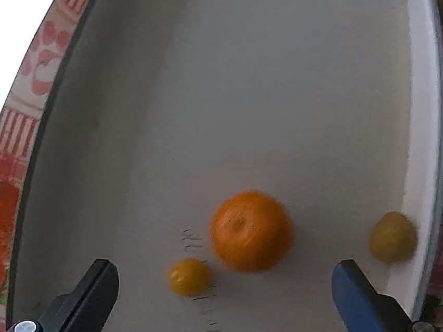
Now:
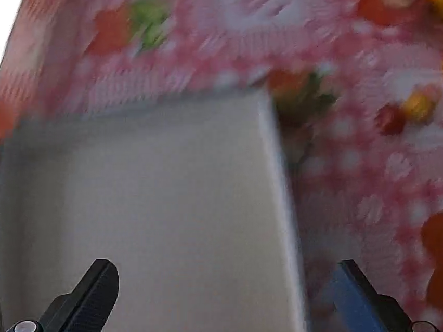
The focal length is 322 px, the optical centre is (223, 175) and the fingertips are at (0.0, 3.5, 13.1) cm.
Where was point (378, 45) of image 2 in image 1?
out of view
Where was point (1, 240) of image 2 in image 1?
[99, 4]
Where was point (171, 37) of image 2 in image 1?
out of view
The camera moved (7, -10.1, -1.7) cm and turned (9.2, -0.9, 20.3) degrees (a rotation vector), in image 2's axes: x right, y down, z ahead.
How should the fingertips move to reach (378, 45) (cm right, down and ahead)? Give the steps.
In image 1: out of view, so can't triangulate
Depth ~ 24.0 cm
Right of the camera ~ 13.4 cm
Down from the camera ~ -11.3 cm
From the fingertips = (right, down, depth) - fingertips = (13.4, -11.3, 24.0) - (0.0, 3.5, 13.1) = (13.4, -14.8, 10.9) cm
If I closed now, would that point be between the fingertips? no
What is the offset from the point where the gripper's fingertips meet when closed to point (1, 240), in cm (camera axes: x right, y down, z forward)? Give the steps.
In image 1: (99, 4)
Lens distortion: too large to triangulate
Depth ~ 20.8 cm
Right of the camera ~ -17.7 cm
Down from the camera ~ 5.2 cm
From the fingertips = (right, down, depth) - fingertips = (-17.7, 5.2, 20.8) - (0.0, 3.5, 13.1) = (-17.7, 1.7, 7.7) cm
If I closed now, would that point be between the fingertips? no
